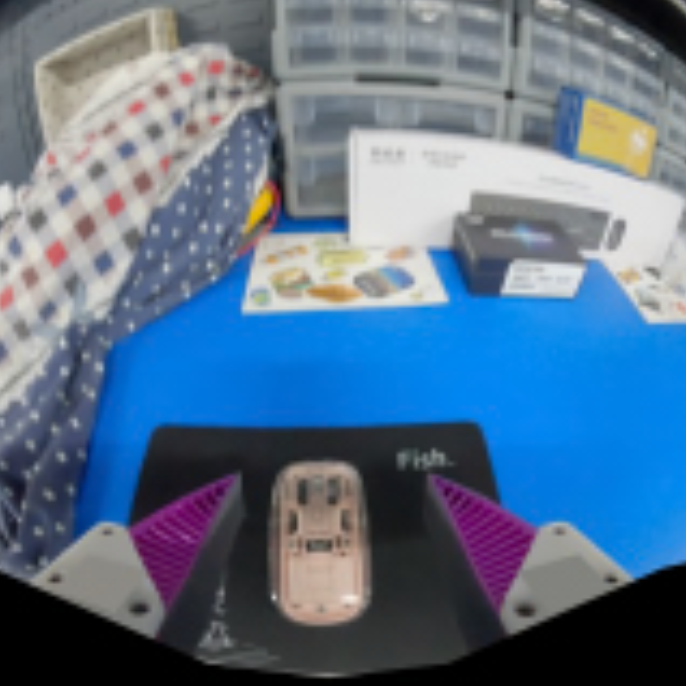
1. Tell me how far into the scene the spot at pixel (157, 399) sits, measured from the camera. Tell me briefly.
The depth is 30 cm.
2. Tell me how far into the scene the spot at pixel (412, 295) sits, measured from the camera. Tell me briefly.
The depth is 39 cm.
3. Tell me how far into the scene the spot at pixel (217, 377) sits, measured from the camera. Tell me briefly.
The depth is 32 cm.
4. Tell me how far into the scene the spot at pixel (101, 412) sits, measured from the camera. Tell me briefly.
The depth is 29 cm.
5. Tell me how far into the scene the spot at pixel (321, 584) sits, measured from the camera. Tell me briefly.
The depth is 18 cm.
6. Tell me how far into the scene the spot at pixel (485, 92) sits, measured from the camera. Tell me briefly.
The depth is 36 cm.
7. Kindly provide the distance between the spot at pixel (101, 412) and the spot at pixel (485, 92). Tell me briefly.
Approximately 55 cm.
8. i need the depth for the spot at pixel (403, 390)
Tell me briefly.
Around 31 cm.
